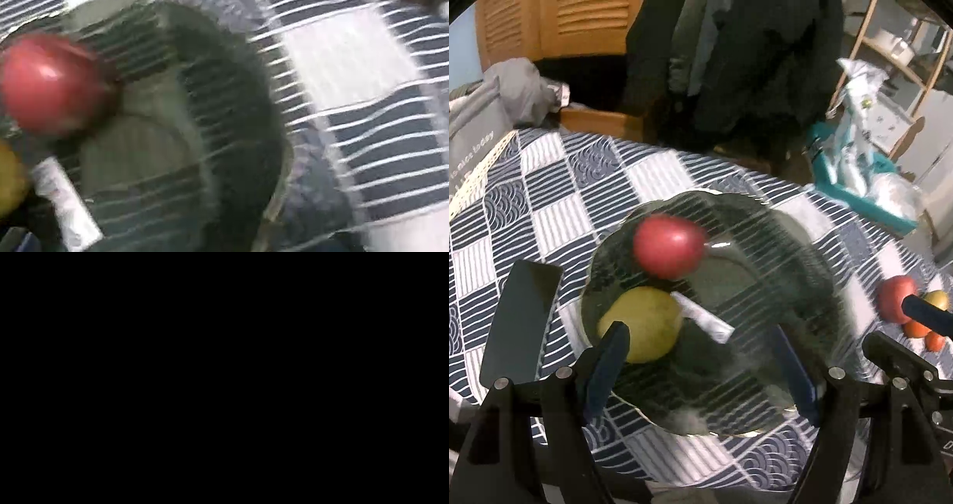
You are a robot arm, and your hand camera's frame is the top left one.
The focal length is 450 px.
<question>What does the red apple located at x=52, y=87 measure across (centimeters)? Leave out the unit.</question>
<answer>6.3</answer>
